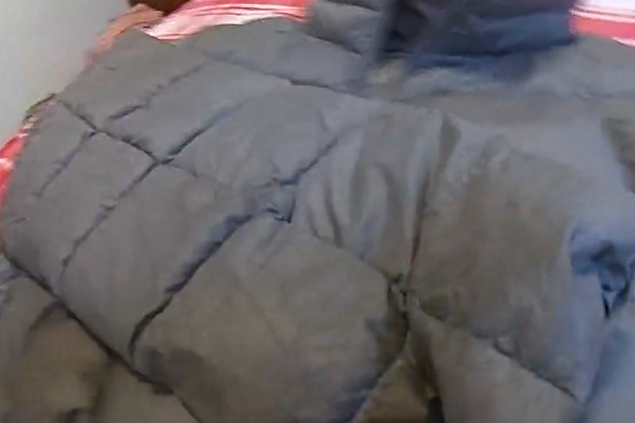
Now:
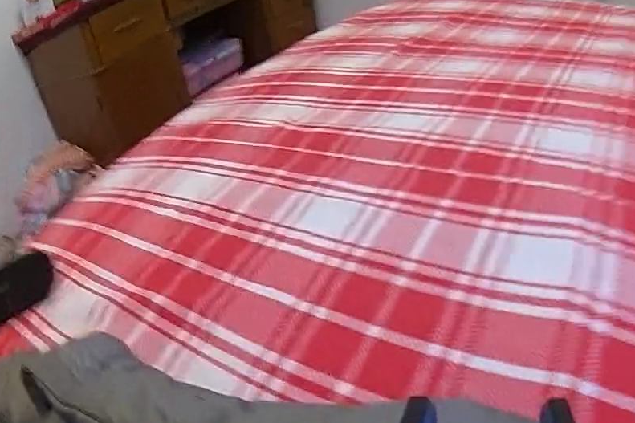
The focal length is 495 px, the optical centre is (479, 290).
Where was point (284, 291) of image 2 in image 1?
hidden
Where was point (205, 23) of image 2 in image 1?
out of view
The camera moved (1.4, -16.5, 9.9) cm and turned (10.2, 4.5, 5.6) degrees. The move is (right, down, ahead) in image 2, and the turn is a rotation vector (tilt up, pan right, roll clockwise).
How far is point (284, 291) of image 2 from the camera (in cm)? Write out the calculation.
Match in image 1: hidden, so can't triangulate
Depth by eye ≈ 30.5 cm
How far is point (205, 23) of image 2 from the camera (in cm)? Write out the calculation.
Match in image 1: out of view, so can't triangulate
Depth by eye ≈ 148.2 cm
